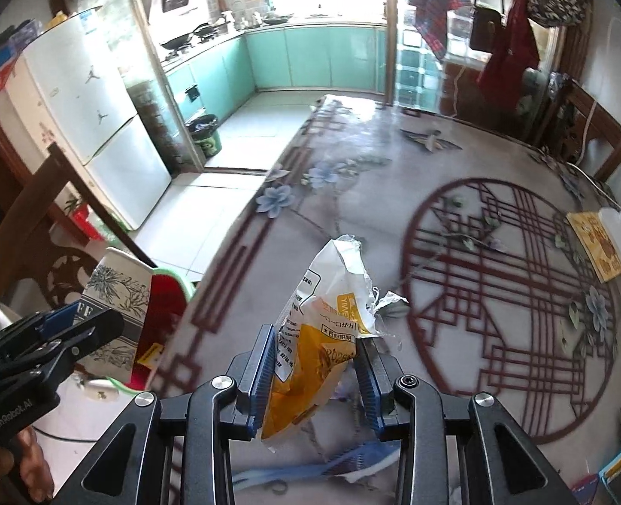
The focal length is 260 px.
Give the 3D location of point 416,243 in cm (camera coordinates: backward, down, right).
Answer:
(-32.6, -1.2, 13.8)

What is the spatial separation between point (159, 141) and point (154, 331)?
1.625 meters

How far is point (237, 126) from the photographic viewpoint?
2.049 m

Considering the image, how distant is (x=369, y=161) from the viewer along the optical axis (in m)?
0.425

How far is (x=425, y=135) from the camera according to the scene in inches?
18.39

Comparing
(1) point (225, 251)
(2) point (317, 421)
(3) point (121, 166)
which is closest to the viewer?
(2) point (317, 421)

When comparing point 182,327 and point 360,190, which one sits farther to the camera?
point 360,190

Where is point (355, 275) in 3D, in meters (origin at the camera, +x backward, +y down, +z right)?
(-0.099, 0.009, 0.017)

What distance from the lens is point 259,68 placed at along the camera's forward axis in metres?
2.218

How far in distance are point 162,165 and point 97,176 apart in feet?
1.829

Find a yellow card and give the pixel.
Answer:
[595,244]

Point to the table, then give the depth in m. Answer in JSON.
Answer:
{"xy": [404, 160], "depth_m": 0.423}

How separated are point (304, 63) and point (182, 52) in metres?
1.171

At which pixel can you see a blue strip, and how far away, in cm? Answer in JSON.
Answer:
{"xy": [318, 469], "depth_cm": 19.3}

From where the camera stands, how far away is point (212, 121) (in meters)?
1.672

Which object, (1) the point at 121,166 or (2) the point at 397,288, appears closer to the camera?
(2) the point at 397,288

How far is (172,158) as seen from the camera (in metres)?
1.693

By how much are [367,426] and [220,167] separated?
5.993 ft

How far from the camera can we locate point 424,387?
72 millimetres

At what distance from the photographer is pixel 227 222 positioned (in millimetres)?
1412
